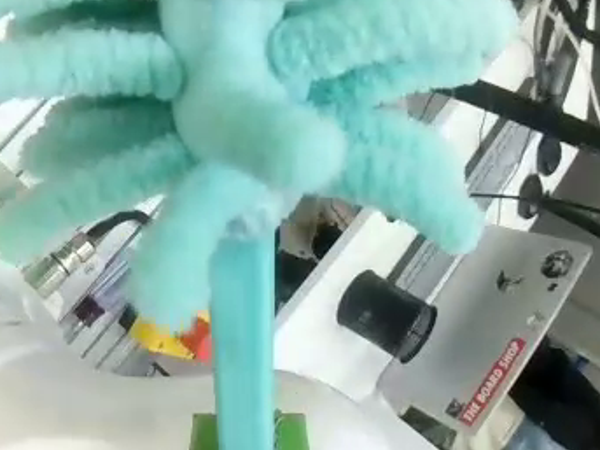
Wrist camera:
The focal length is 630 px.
The depth of pixel [25, 132] exceeds that of pixel [233, 135] by 15.1 in.
Weighing pixel [230, 244] against pixel [418, 377] for camera distance, the nearer is pixel [230, 244].
The z-distance from the camera to pixel [415, 249] is 34.5 in.
